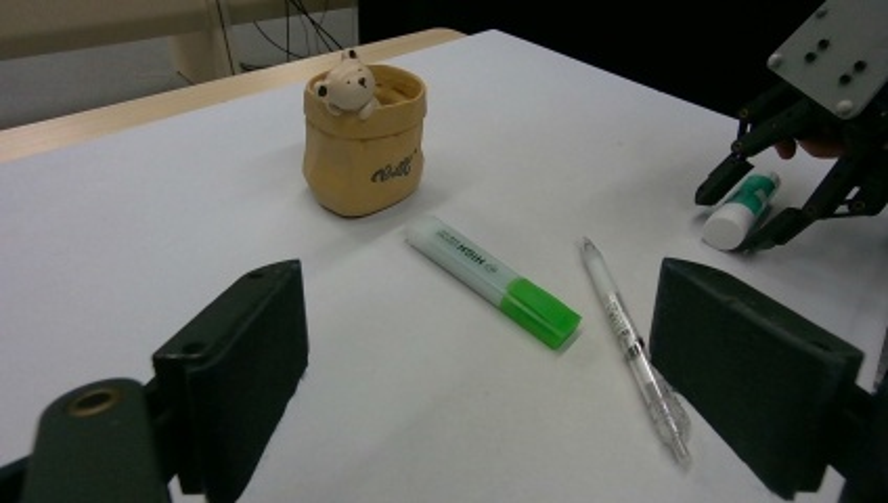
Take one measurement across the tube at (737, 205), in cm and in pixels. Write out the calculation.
True span ≈ 2.7 cm
Opposite edges: (727, 196), (755, 221)
Apparent span = √((755 - 727)² + (221 - 196)²) = 38 px
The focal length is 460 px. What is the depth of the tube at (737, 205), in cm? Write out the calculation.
Depth = focal length × true span / apparent span = 460 × 2.7 / 38 = 32.7 cm
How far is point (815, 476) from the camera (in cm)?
6.4
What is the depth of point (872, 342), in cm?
27.1
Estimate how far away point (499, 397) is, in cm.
22.2
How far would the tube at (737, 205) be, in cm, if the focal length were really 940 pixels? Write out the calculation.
Depth = focal length × true span / apparent span = 940 × 2.7 / 38 = 66.8 cm
